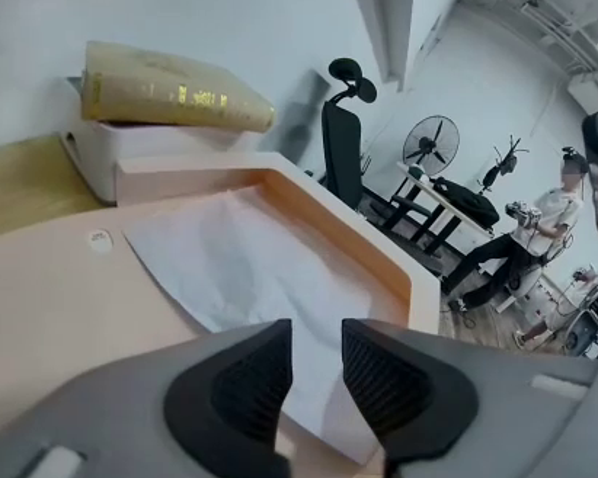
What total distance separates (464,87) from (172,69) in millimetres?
3458

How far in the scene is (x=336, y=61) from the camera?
672 mm

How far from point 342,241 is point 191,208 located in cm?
19.4

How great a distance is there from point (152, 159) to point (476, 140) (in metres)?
3.433

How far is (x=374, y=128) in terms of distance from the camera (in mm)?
2614

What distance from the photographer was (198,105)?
197 millimetres

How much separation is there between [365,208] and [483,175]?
175.0 centimetres

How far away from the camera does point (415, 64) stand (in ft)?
6.459

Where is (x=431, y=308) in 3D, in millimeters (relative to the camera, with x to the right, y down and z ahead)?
(143, 80, 214)

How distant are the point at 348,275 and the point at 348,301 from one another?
0.038 meters

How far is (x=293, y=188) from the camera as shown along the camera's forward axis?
0.295 meters

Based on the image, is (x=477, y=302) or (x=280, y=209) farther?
(x=477, y=302)

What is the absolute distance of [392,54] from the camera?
1300 mm

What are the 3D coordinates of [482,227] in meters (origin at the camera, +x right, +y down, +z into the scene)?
(1.280, -0.054, 1.238)

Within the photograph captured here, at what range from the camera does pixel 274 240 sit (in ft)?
0.895

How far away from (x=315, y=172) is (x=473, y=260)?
64.69 inches

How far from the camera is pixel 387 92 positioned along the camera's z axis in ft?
7.040

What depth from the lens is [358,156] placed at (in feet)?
3.579

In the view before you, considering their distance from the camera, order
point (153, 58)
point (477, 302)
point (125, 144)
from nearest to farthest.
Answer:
point (125, 144) → point (153, 58) → point (477, 302)

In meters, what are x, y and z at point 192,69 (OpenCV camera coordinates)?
(-0.146, -0.219, 0.227)

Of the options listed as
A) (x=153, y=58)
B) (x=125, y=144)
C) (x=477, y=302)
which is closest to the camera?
(x=125, y=144)

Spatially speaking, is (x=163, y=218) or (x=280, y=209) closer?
(x=163, y=218)

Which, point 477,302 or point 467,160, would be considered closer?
point 477,302
